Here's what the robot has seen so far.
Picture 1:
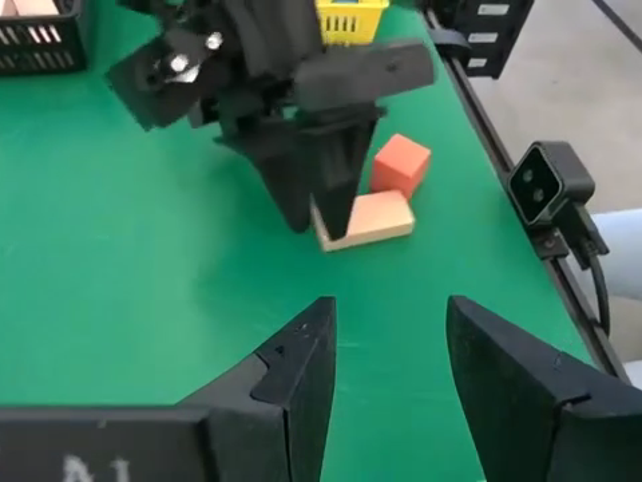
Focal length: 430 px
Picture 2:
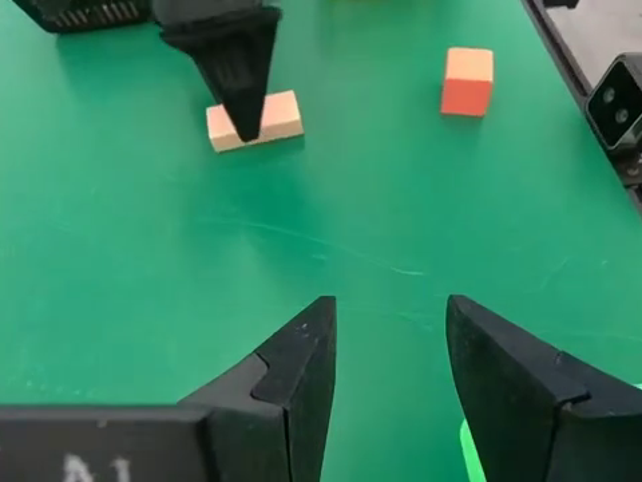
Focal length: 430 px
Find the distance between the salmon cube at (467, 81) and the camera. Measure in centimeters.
26.5
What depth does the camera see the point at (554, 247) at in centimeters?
23.3
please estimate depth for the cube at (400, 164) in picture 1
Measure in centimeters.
28.1
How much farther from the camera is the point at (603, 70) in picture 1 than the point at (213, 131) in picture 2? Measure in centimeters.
161.2
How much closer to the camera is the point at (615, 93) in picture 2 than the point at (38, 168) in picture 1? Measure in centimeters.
5.9
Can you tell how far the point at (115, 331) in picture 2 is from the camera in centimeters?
23.7
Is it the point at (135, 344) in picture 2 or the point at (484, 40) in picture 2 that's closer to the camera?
point at (135, 344) in picture 2
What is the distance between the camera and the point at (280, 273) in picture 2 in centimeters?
24.4
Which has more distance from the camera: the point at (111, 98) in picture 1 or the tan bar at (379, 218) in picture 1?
point at (111, 98) in picture 1
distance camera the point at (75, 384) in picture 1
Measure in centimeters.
22.7
